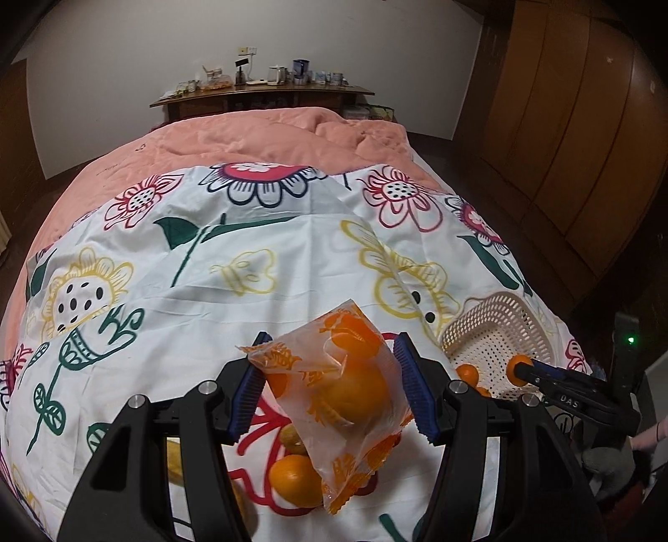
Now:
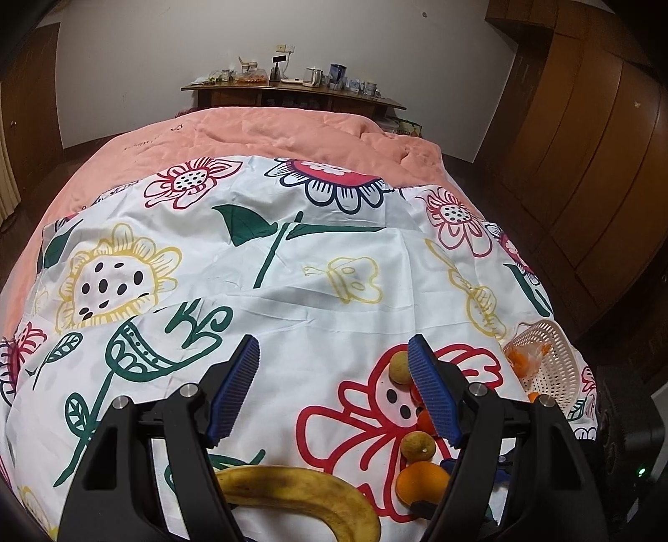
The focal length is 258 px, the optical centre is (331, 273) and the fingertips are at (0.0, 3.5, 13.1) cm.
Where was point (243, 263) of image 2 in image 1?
[168, 269]
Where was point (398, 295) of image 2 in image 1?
[293, 283]
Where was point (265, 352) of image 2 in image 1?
[165, 344]
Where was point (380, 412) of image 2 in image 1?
[263, 401]
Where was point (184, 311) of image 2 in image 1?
[111, 315]
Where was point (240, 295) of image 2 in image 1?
[151, 297]
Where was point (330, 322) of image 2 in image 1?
[222, 314]
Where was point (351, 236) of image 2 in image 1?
[260, 229]
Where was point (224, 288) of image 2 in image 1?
[152, 293]
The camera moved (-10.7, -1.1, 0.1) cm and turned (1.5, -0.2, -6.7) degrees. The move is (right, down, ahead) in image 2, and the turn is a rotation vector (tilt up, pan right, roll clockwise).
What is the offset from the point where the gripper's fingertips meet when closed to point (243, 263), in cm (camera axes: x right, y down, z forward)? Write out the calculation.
Same point in image 1: (168, 269)
Lens distortion: too large to triangulate
Depth ≈ 28.0 cm
Right of the camera ≈ -10.0 cm
Down from the camera ≈ -1.2 cm
From the fingertips = (right, down, depth) − fingertips = (-10.0, -1.2, 28.0) − (0.0, 3.5, 13.1) = (-10.0, -4.7, 14.9) cm
Between the fingers? no
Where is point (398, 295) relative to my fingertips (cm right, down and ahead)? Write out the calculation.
Same point in image 1: (293, 283)
Lens distortion: small
Without the rotation = (293, 283) rotated by (-1.5, 0.2, 6.7) degrees = (293, 285)
Parallax in x = 293 − 398 = -105 px
Pixels from centre = 293 − 331 = -38 px
Depth = (focal length × move right − pixels from centre × move ahead) / parallax = (258 × (-10.7) − (-38) × 0.1) / (-105) = (-2760.6 − (-3.8)) / (-105) = -2756.8 / (-105) = 26.3 cm
Right of the camera ≈ 7.0 cm
Down from the camera ≈ 2.3 cm
From the fingertips = (right, down, depth) − fingertips = (7.0, 2.3, 26.3) − (0.0, 3.5, 13.1) = (7.0, -1.2, 13.2) cm
Between the fingers? no
